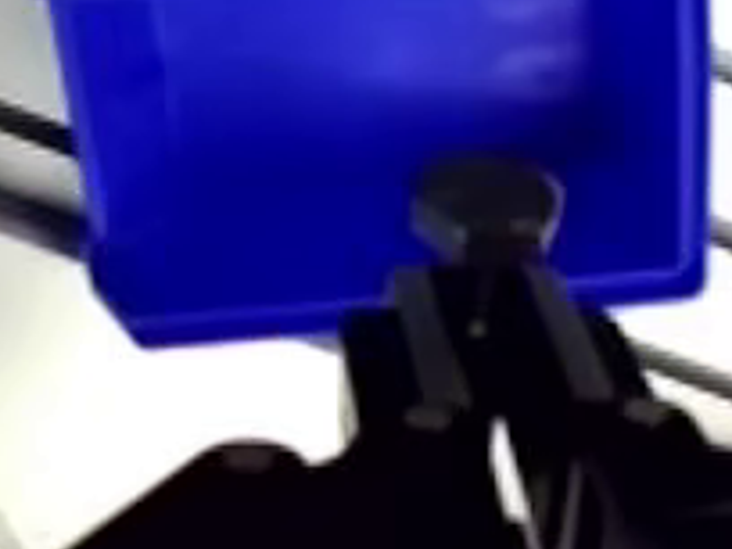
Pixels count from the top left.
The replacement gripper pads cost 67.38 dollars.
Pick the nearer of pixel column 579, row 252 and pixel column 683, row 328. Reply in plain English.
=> The nearer to the camera, of pixel column 579, row 252 and pixel column 683, row 328, is pixel column 579, row 252.
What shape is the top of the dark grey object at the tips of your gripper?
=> Its top looks roughly round or oval.
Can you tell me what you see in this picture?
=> A black gripper is holding a dark grey, rounded object over a blue bin, with a bright, pale surface and some thin bars in the background.
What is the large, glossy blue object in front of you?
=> It is a blue plastic bin.
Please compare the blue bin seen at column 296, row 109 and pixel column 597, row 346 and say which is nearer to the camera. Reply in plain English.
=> Out of the blue bin seen at column 296, row 109 and pixel column 597, row 346, closest to the camera is pixel column 597, row 346.
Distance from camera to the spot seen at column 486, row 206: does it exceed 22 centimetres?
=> No
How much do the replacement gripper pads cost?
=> The replacement gripper pads cost 67.38 dollars.
